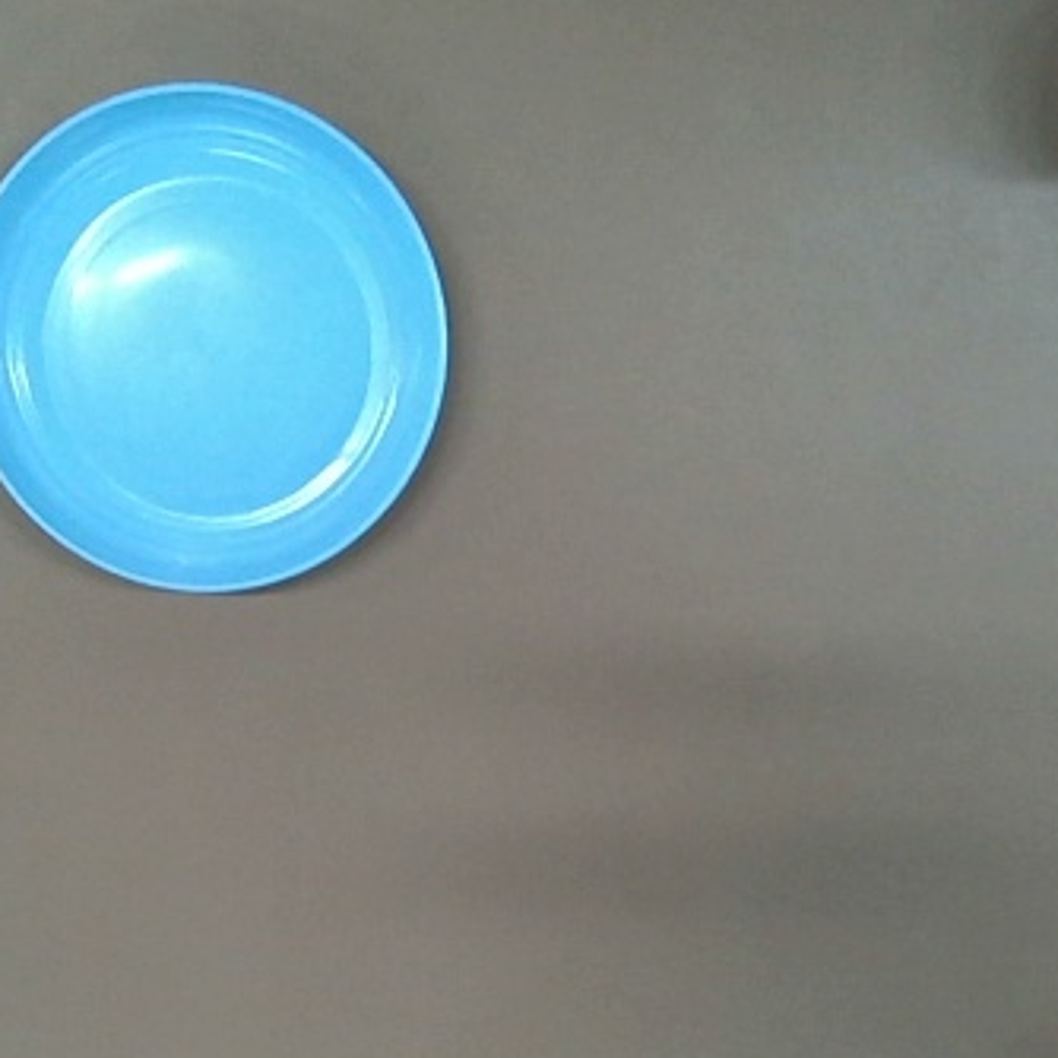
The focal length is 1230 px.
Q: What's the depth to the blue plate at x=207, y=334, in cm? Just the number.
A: 51.4
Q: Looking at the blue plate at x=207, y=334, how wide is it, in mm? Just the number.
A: 203
